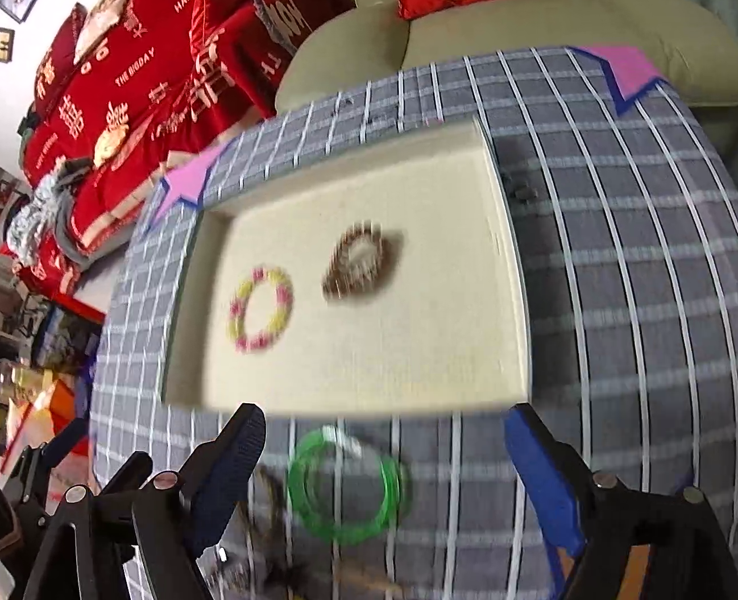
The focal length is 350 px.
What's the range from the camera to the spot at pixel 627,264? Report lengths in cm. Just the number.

18.3

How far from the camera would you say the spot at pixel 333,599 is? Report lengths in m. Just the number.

0.176

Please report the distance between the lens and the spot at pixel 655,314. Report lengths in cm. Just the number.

16.5

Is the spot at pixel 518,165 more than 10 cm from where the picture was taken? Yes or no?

yes

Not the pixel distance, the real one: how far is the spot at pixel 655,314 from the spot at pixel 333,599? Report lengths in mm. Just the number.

287

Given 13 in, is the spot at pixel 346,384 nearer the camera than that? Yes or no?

yes

